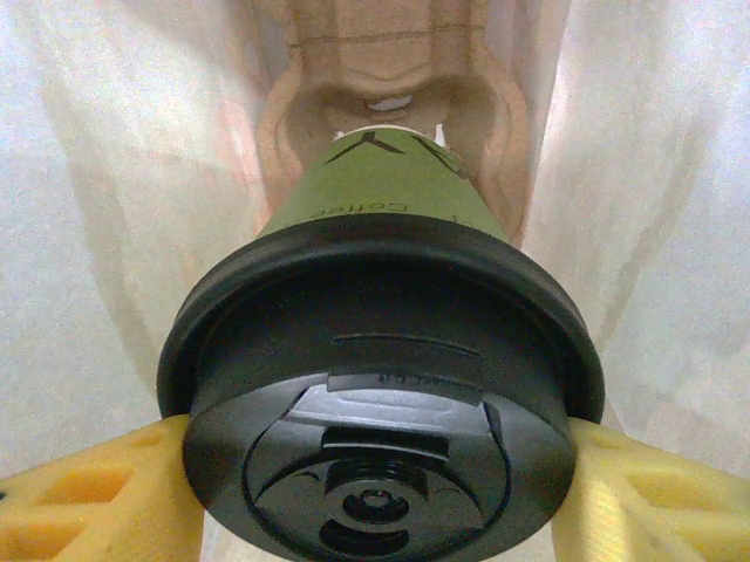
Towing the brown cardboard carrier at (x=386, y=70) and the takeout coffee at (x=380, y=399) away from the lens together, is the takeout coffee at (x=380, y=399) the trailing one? Yes
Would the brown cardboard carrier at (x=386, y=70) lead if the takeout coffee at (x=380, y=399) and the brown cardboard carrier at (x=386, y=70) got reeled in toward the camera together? No
